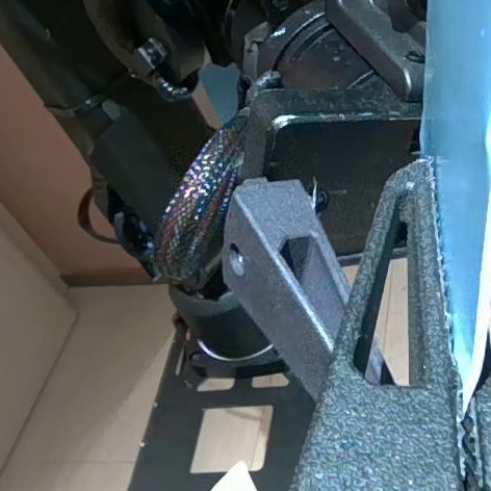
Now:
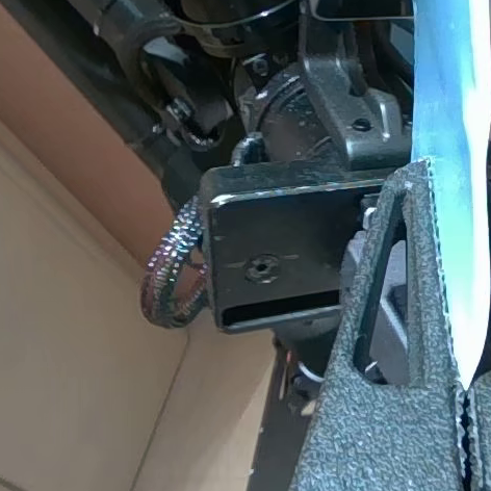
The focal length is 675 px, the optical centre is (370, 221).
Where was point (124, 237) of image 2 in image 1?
[21, 213]
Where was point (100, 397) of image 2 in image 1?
out of view
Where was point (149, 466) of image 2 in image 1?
[23, 447]
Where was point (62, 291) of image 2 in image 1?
out of view
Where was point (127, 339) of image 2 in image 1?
[10, 313]
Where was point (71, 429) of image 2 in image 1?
out of view
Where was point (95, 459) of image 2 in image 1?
out of view
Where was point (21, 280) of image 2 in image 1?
out of view
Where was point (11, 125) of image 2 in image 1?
out of view
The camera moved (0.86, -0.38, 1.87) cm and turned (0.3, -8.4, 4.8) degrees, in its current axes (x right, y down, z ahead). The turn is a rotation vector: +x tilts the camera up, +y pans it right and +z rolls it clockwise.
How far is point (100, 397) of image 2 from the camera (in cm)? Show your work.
Same point in image 1: out of view, so can't triangulate
Estimated depth ~ 115.2 cm
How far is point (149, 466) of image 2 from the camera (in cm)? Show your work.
Same point in image 1: (23, 447)
Lens distortion: small
Corrected for the turn = (23, 447) rotated by (-0.3, 8.4, -4.8) degrees = (158, 460)
Disparity in x = 158 - 149 = 9 px, too small to triangulate
Estimated depth ~ 125.2 cm
